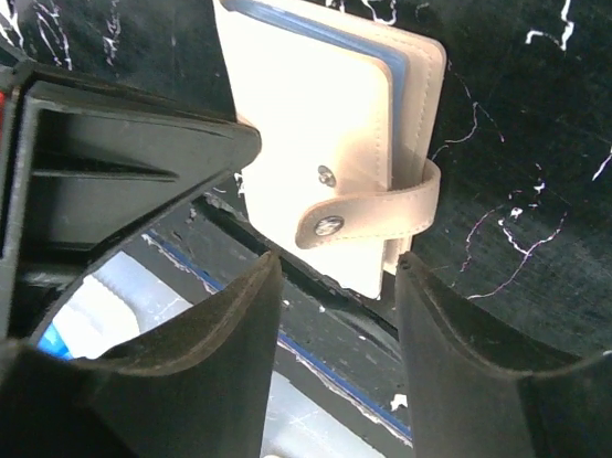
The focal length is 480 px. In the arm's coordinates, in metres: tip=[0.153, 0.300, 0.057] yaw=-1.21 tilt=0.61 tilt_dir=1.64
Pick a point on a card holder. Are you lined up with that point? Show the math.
Card holder: at (334, 76)
Spot straight below the gripper: (402, 186)
Error right in the picture ≈ -0.016 m
Error up in the picture ≈ 0.048 m
Picture right, in the arm's axes = (cos(yaw), sin(yaw)) = (cos(-1.21), sin(-1.21)) = (0.353, -0.936)
Picture up, in the arm's axes = (-sin(yaw), cos(yaw)) = (0.936, 0.353)
Move = error right * picture right + error up * picture up = -0.016 * (0.353, -0.936) + 0.048 * (0.936, 0.353) = (0.039, 0.032) m
Target = tip + move = (0.153, 0.300) + (0.039, 0.032) = (0.192, 0.332) m
Distance to move = sqrt(0.039^2 + 0.032^2) = 0.050 m
Lined up (within 0.02 m)? 0.050 >= 0.02, so no
